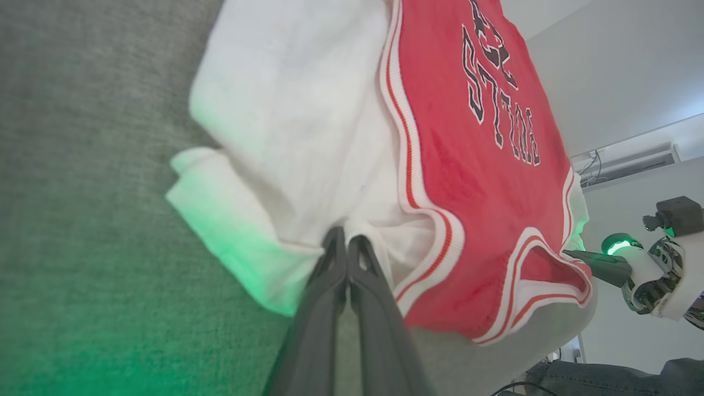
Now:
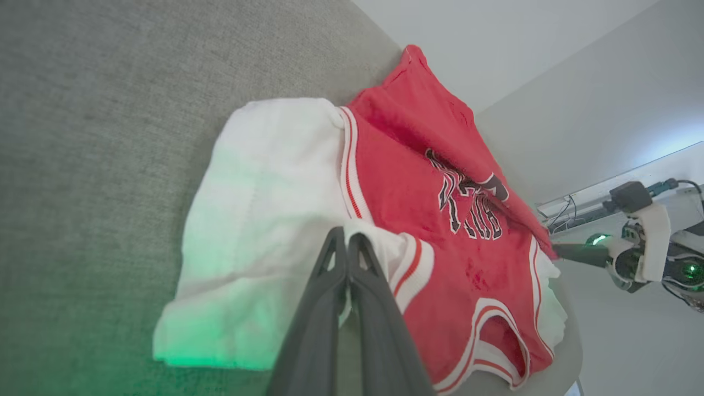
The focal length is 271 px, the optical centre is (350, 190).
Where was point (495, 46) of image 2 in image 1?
out of view
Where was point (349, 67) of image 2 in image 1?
out of view
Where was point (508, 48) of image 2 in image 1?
out of view
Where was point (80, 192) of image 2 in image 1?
[170, 41]
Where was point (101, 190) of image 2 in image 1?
[190, 42]
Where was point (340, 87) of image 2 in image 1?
out of view
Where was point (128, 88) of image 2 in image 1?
out of view
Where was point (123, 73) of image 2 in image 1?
out of view
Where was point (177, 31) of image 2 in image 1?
out of view
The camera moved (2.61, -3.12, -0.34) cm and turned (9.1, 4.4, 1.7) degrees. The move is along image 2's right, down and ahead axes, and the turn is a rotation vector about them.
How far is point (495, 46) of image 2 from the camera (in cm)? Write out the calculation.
In image 1: out of view, so can't triangulate
Depth ≈ 59.1 cm
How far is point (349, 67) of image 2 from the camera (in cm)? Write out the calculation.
In image 1: out of view, so can't triangulate
Depth ≈ 21.2 cm
